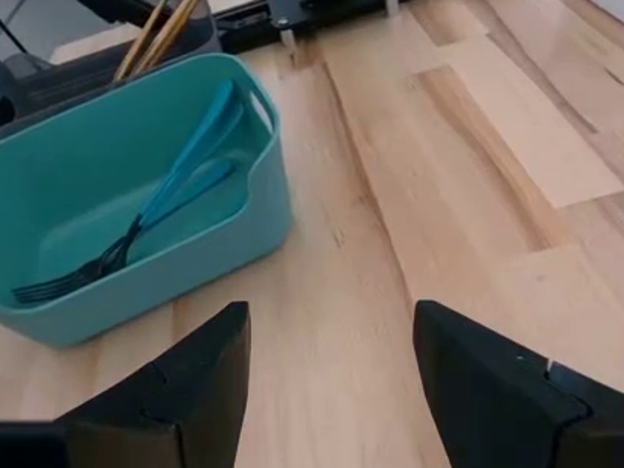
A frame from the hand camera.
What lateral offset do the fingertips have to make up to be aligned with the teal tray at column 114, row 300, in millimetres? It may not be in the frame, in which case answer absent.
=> left: 110 mm
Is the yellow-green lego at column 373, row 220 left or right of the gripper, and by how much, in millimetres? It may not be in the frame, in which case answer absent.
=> absent
